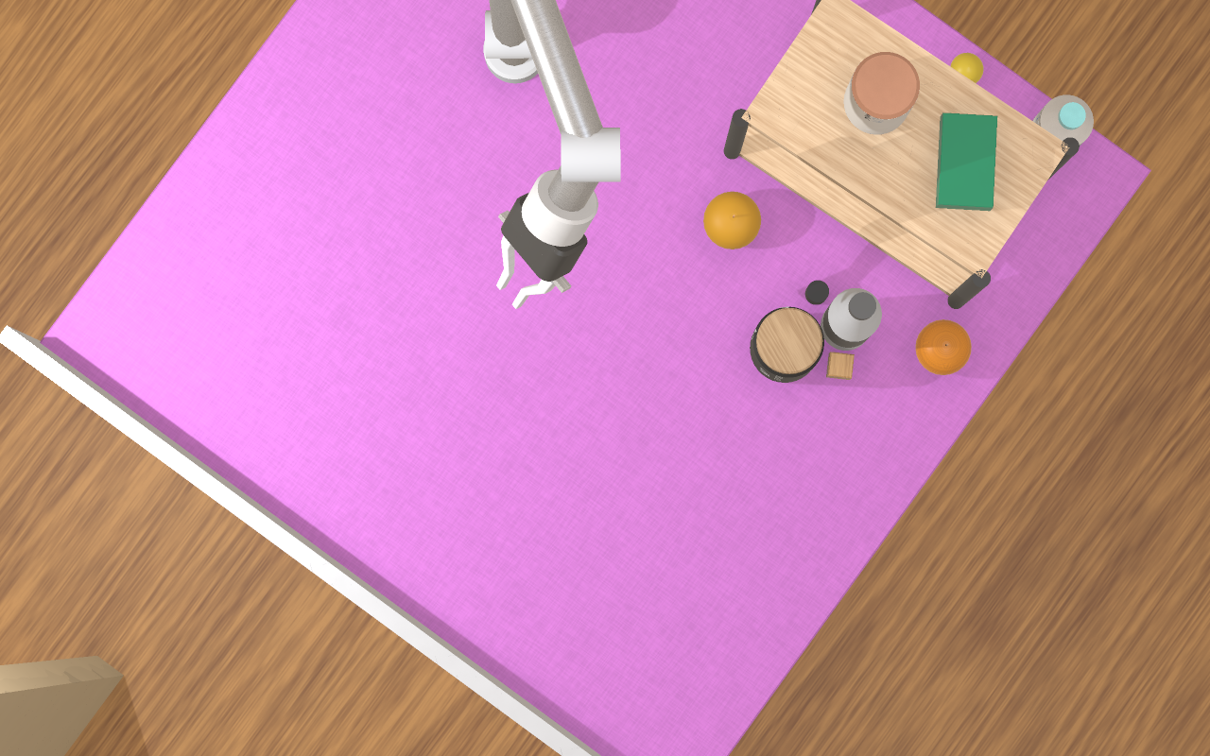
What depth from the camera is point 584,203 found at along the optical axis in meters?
3.001

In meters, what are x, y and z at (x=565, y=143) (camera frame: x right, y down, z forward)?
(-0.040, -0.241, 2.933)

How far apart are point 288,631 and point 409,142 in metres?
0.874

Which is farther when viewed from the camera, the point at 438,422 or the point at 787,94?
the point at 438,422

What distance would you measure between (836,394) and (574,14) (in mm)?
555

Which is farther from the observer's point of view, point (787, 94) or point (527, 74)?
point (527, 74)

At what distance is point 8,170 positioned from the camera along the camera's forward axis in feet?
13.250

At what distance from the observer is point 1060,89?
4047 mm

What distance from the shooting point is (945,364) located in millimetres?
3351

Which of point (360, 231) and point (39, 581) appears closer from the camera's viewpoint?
point (360, 231)

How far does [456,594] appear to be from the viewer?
3.384 meters

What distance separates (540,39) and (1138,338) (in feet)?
4.571

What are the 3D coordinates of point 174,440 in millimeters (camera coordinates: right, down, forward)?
(-513, 75, 3399)

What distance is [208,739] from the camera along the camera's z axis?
13.043 feet

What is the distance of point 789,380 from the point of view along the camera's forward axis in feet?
11.040

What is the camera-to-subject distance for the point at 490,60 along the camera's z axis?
3.399 metres

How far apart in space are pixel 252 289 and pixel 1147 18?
1.412m
